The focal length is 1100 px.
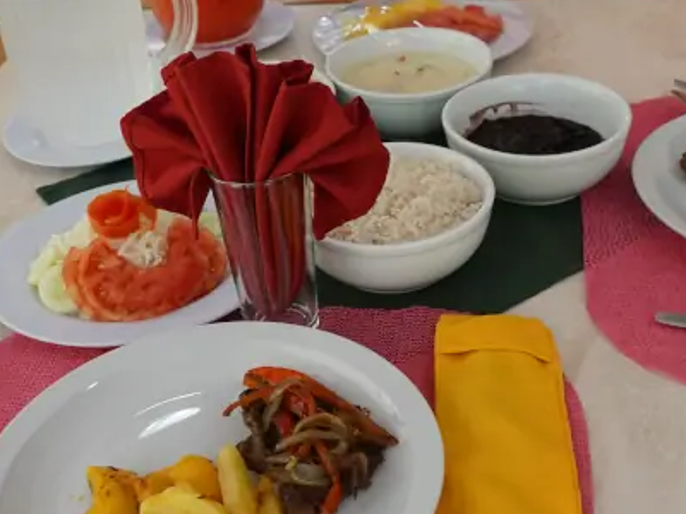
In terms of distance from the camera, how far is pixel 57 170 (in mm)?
1013

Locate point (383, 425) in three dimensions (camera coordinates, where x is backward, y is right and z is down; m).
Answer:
(-0.64, 0.02, 0.10)

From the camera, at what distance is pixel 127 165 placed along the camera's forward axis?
1.02m

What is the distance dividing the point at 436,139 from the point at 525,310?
27 centimetres

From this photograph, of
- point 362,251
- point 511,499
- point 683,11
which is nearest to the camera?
point 511,499

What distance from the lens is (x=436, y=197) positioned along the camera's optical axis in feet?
2.64

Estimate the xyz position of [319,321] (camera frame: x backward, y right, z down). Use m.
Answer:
(-0.79, -0.02, 0.05)

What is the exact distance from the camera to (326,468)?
0.59 m

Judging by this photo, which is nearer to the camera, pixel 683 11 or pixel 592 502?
pixel 592 502

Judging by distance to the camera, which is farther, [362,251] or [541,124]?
[541,124]

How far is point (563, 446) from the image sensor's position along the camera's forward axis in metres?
0.65

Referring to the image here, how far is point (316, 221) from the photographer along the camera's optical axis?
73 cm

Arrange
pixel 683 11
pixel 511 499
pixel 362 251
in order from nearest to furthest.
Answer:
pixel 511 499
pixel 362 251
pixel 683 11

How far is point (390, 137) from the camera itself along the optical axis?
3.36ft

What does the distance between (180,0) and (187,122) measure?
1.17 ft

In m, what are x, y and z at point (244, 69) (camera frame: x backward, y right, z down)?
(-0.71, -0.06, -0.12)

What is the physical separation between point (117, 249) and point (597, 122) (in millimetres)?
425

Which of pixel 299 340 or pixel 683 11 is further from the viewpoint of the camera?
pixel 683 11

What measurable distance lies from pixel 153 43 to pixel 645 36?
549mm

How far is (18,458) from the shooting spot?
64 centimetres

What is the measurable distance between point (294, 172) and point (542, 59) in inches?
22.3

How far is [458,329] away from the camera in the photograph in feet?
2.41

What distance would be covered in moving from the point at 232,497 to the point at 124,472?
8 centimetres
